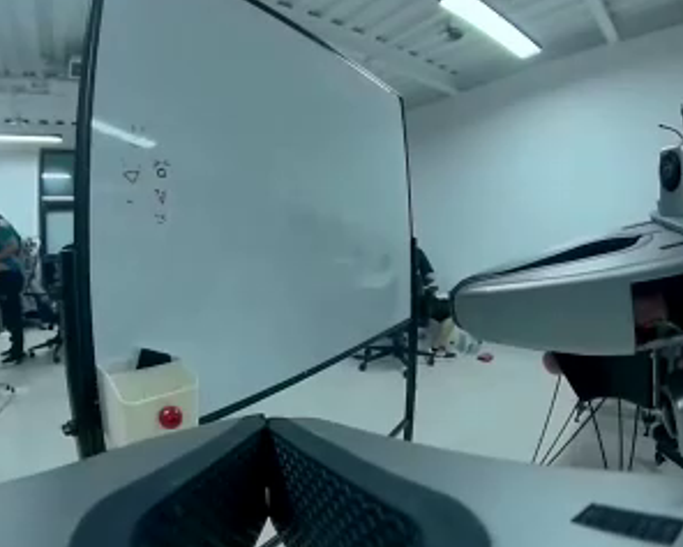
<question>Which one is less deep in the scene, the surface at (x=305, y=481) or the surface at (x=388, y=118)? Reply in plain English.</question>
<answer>The surface at (x=305, y=481) is the nearer one.</answer>
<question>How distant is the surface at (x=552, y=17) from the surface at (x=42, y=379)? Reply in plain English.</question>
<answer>Around 17.8 ft.</answer>
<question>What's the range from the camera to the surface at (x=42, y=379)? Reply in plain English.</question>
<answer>It's roughly 7.2 ft from the lens.</answer>
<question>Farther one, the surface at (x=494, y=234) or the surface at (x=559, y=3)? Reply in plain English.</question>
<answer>I'd go with the surface at (x=494, y=234).</answer>
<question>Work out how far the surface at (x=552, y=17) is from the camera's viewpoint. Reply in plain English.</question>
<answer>Roughly 8.1 ft from the viewpoint.</answer>
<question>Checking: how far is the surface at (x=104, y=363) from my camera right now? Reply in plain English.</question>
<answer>Maybe 1.4 ft.</answer>
